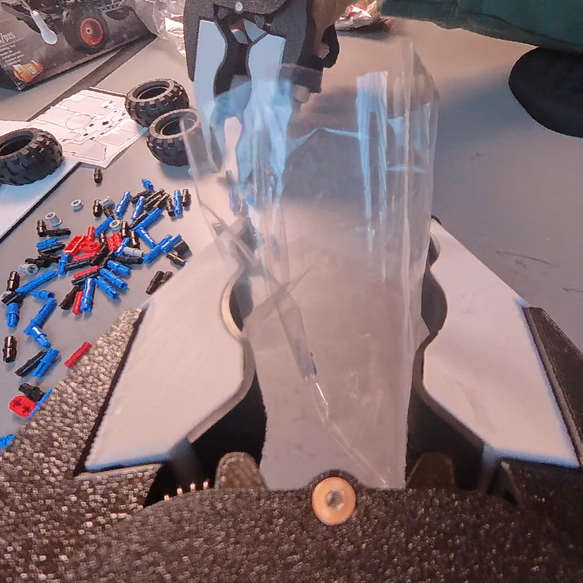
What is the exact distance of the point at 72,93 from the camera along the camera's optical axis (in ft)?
1.47

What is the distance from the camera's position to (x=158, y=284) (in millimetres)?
249

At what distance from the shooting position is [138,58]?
47.9cm

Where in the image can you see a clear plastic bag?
[362, 250]

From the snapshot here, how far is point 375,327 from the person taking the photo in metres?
0.10

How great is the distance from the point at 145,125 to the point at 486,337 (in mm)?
372

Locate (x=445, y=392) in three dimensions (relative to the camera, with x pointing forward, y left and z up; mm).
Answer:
(70, -30, -19)

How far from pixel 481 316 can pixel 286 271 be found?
0.182 ft

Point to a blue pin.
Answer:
(308, 362)

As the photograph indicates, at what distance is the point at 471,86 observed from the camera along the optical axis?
308 mm

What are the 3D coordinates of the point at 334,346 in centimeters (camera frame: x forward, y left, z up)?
(10.1, -1.2, -1.4)

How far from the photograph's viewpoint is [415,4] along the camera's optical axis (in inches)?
10.28

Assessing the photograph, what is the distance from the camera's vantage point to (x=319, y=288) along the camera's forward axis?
0.11 meters

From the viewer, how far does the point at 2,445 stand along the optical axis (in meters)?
0.21

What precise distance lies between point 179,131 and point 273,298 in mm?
280

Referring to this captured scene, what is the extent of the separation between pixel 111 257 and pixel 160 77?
10.81 inches
